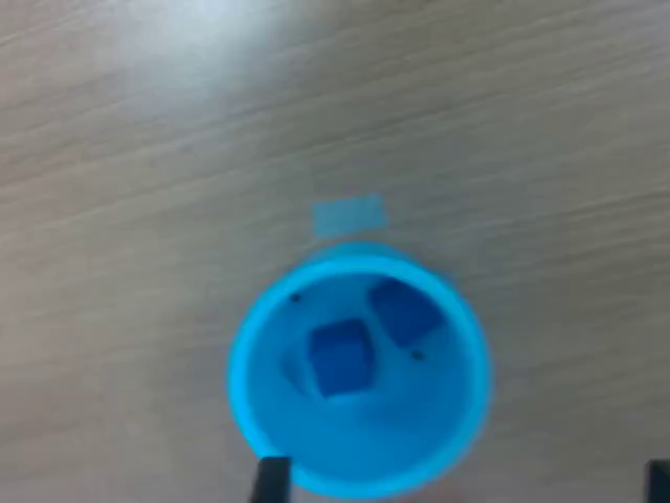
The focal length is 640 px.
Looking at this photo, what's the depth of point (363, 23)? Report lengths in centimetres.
Looks like 28cm.
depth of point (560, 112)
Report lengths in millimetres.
I'd estimate 286mm.
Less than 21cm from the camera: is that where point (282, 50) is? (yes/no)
No
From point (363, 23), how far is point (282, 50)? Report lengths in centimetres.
roughly 4cm
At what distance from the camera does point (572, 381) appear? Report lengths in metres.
0.32m.
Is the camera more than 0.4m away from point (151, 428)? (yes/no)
No
